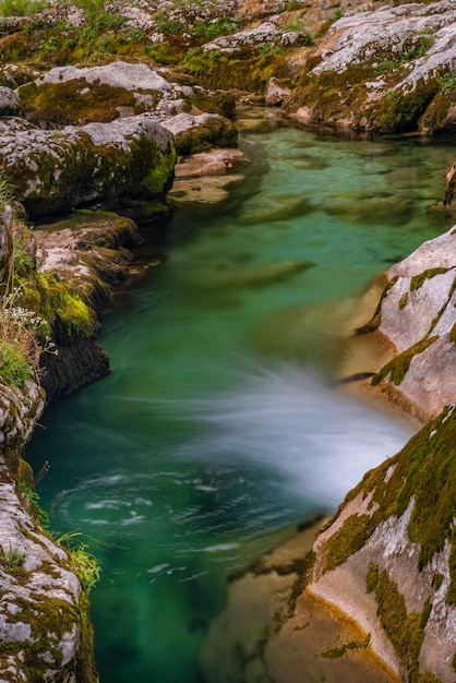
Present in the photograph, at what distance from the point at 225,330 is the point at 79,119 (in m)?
10.4

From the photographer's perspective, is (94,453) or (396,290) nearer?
(94,453)

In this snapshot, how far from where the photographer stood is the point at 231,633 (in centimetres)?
429

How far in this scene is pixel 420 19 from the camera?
2228cm

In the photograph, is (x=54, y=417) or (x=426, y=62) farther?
(x=426, y=62)

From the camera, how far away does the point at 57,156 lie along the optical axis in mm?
11047

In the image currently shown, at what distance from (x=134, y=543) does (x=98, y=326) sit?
3803 mm

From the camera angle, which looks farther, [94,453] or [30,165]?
[30,165]

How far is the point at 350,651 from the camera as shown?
3863 mm

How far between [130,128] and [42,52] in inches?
1007

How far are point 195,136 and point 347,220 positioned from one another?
18.0 feet

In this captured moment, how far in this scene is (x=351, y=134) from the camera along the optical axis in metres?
19.5

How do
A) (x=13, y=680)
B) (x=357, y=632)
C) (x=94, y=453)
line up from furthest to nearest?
(x=94, y=453) → (x=357, y=632) → (x=13, y=680)

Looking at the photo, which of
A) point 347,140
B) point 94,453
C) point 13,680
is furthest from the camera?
point 347,140

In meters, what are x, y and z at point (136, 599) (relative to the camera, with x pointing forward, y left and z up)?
(4.62, 0.56, -1.59)

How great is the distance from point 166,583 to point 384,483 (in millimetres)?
1525

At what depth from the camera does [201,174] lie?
52.8ft

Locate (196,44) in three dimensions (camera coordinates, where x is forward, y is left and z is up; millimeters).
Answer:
(30234, 1253, 11984)

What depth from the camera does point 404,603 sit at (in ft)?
12.0

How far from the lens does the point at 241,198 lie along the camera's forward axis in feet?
47.5

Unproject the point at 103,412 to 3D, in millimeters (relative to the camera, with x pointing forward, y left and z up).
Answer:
(7012, 1168, -668)

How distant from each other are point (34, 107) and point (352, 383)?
528 inches

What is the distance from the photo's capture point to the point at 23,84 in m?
19.5
